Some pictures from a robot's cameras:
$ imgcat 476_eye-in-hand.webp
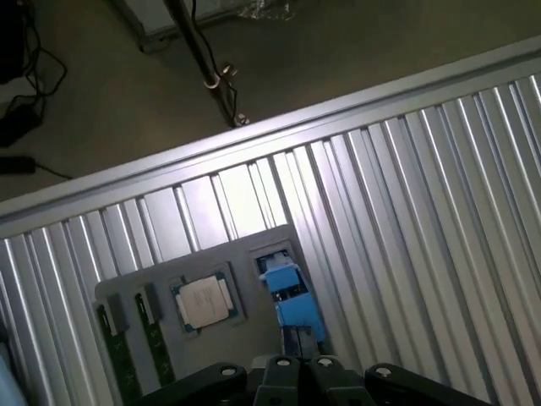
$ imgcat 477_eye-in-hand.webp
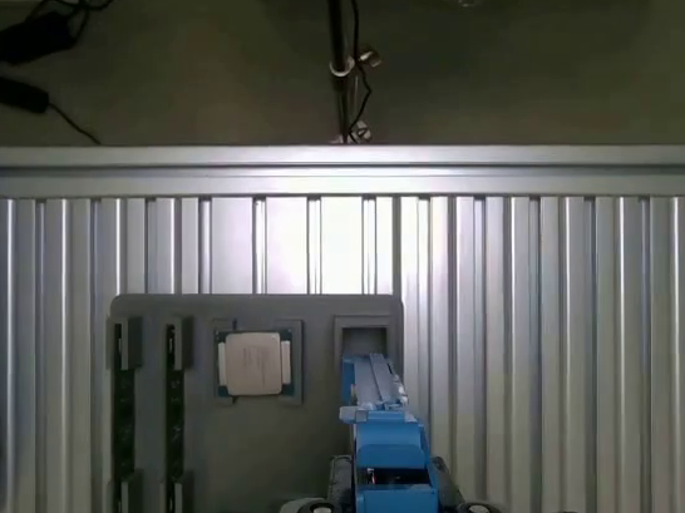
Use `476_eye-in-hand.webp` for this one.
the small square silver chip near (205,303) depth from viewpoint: 30.6 centimeters.
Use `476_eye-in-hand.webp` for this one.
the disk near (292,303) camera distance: 16.9 centimeters.
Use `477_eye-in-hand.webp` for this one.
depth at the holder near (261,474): 33.6 centimeters.
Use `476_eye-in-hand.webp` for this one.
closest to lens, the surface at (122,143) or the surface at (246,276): The surface at (246,276).
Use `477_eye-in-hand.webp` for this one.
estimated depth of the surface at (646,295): 35.2 centimeters.
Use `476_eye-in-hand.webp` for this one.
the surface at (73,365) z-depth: 32.6 centimeters.
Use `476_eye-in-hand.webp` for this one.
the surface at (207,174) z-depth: 33.6 centimeters.
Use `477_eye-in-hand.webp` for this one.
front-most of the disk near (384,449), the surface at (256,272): The disk near (384,449).
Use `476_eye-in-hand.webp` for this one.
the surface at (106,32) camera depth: 121.7 centimeters.
